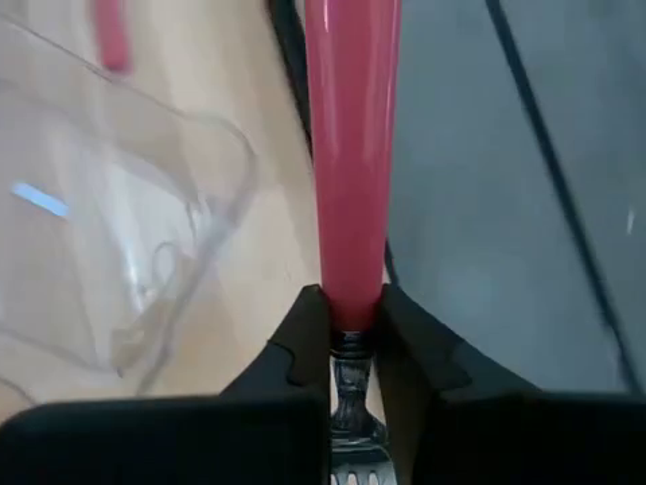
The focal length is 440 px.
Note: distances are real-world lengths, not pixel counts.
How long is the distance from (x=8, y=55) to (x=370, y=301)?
0.345 metres

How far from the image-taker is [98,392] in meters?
0.286

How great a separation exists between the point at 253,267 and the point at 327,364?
27.2cm

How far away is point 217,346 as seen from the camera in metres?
0.317

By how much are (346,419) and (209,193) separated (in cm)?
25.7

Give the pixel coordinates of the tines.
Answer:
(354, 473)

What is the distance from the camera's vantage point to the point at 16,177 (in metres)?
0.291

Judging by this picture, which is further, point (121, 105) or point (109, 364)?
point (121, 105)

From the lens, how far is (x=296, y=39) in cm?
38.1

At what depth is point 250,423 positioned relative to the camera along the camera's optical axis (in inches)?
1.35

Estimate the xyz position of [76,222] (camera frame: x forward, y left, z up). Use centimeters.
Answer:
(29.8, 17.4, 1.4)

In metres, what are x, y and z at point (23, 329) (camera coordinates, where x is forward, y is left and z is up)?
(0.277, 0.197, -0.057)

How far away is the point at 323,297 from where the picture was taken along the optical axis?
9.8 cm

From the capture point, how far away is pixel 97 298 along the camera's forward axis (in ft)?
0.968

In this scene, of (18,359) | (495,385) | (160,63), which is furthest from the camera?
(160,63)

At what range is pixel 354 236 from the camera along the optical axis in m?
0.096

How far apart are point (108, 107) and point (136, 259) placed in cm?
11.8

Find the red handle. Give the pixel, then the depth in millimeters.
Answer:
(349, 160), 91 millimeters

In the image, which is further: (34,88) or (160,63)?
(160,63)
